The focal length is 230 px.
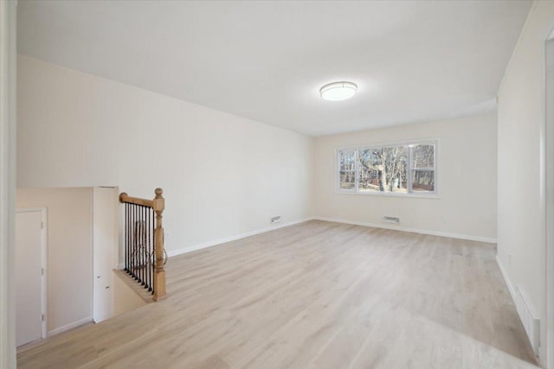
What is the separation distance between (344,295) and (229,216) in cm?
279

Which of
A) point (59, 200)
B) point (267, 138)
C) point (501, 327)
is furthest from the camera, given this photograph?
point (267, 138)

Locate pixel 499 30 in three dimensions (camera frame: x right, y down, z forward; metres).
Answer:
(1.97, -1.36, 2.02)

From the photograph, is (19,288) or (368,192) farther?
(368,192)

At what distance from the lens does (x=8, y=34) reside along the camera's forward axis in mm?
1021

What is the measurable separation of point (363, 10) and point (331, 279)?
2755mm

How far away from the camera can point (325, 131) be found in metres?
6.27

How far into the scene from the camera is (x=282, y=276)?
2.95 metres

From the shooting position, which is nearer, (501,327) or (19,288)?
(501,327)

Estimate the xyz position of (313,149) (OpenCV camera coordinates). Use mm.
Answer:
(1137, -1097, 7070)

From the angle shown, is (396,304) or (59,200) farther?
(59,200)

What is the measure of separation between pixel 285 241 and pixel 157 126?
3.03 m

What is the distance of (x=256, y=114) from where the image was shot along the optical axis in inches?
183

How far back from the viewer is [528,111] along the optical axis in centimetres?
190

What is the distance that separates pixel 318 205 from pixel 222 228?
342 cm

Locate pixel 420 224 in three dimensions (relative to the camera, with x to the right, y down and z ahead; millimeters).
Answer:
(3258, 905, 5203)

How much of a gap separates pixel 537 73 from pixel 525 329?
79.3 inches

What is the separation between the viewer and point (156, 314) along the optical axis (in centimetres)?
213

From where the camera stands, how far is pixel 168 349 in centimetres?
170

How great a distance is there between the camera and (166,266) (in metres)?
3.27

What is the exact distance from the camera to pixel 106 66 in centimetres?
267

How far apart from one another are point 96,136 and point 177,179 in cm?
119

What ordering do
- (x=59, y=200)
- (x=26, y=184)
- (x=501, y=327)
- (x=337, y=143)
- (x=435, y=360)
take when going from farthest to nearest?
1. (x=337, y=143)
2. (x=59, y=200)
3. (x=26, y=184)
4. (x=501, y=327)
5. (x=435, y=360)
